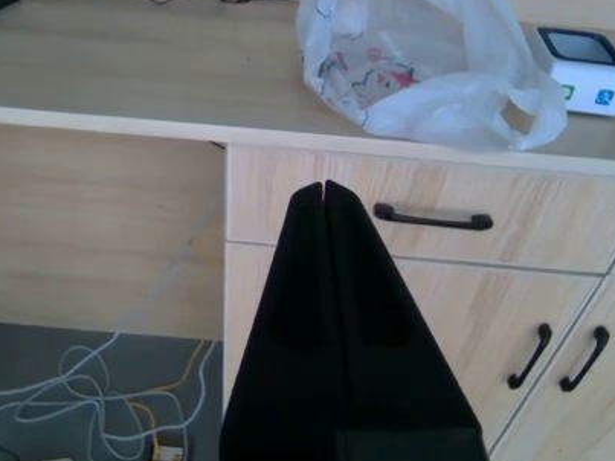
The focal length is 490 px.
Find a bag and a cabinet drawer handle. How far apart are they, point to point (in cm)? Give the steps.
Bag: pixel (418, 64), depth ≈ 64.4 cm
Cabinet drawer handle: pixel (602, 336), depth ≈ 64.6 cm
Gap across the image ≈ 42.9 cm
Depth gap = 64.6 − 64.4 = 0.2 cm
Distance = √(gap across the image² + depth gap²) = √(42.9² + 0.2²) = 42.9 cm
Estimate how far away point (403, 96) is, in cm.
48.1
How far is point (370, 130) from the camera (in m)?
0.489
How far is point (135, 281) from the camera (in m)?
1.343
